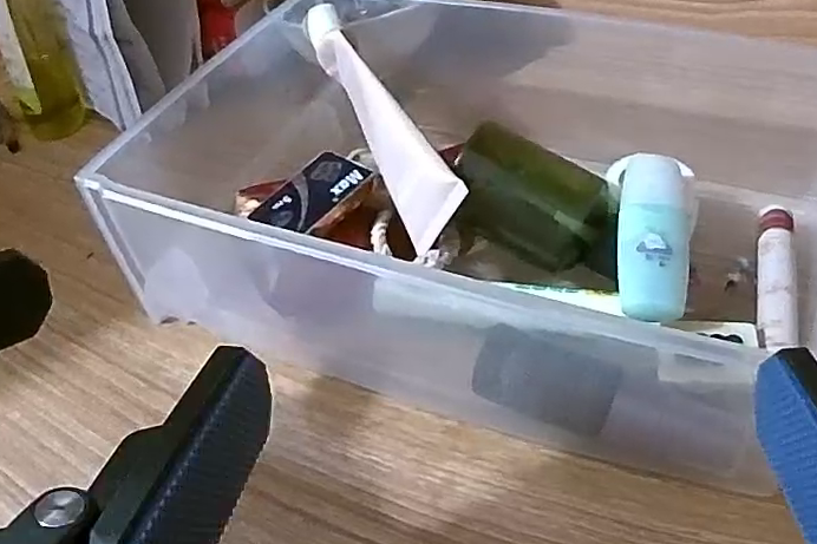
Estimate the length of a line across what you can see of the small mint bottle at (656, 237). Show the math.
Actual span ≈ 2.6 cm
Opposite edges: (617, 241), (691, 235)
Span in the image = sqrt((691 - 617)^2 + (241 - 235)^2) = 74 px
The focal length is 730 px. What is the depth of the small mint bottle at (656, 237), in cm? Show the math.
Depth = focal length * actual span / span in the image = 730 * 2.6 / 74 = 25.6 cm
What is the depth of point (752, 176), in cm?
31.4
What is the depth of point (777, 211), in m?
0.281
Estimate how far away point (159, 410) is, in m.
0.243
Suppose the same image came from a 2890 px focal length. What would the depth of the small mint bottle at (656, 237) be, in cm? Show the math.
Depth = focal length * actual span / span in the image = 2890 * 2.6 / 74 = 101.5 cm
